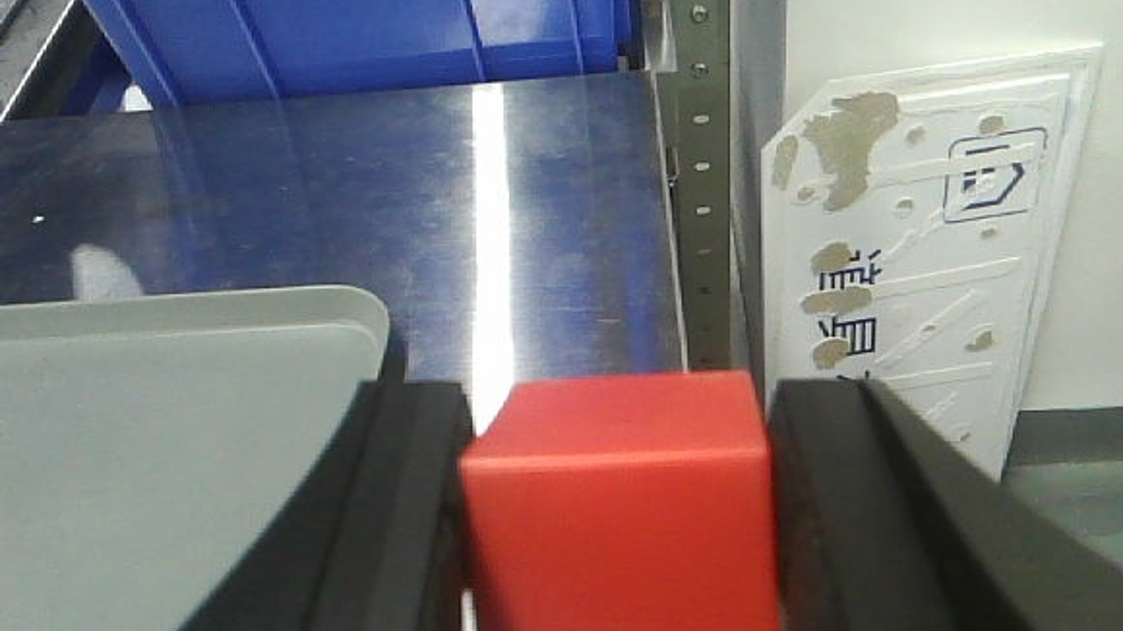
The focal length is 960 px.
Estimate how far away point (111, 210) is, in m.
0.518
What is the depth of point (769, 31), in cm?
86.8
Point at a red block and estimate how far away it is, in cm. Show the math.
Position in the image: (620, 548)
Endpoints: (473, 542), (775, 524)
Size in pixels = sqrt((775 - 473)^2 + (542 - 524)^2) = 303 px
Actual size ≈ 3.1 cm
Distance = focal length * actual size / size in pixels = 960 * 3.1 / 303 = 9.8 cm
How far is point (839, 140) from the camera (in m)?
0.865
